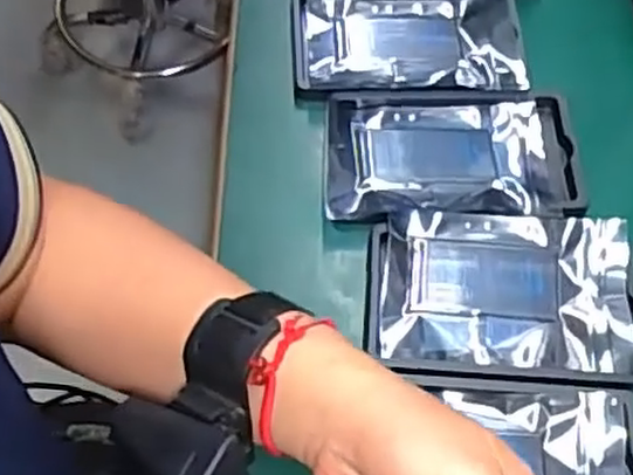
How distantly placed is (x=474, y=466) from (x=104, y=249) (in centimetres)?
19.6

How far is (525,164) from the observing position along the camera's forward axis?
0.527 metres

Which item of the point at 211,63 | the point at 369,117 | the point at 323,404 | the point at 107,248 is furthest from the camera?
the point at 211,63

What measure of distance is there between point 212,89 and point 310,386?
1.099m

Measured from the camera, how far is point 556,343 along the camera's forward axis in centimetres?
47.2

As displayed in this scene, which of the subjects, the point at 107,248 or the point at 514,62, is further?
the point at 514,62

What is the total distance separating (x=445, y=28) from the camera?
0.578 meters

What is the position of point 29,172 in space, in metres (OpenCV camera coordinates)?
(-0.133, -0.030, 0.385)

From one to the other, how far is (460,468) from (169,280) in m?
0.159

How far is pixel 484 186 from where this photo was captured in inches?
20.21

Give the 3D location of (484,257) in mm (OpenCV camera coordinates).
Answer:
(101, 12, 489)

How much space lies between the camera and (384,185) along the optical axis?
0.510 meters

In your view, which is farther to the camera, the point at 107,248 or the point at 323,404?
the point at 107,248

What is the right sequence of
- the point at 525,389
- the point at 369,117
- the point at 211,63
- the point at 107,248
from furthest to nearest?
the point at 211,63
the point at 369,117
the point at 525,389
the point at 107,248

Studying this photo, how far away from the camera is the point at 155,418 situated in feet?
1.182

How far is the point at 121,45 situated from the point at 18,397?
1.266 metres

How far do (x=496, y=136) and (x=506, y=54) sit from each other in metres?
0.067

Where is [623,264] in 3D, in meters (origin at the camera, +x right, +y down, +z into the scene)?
(0.182, 0.016, 0.483)

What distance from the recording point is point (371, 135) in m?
0.533

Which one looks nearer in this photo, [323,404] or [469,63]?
[323,404]

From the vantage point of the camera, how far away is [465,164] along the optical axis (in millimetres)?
524

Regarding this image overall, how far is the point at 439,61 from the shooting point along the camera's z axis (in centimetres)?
55.6

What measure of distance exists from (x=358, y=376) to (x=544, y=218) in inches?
8.45
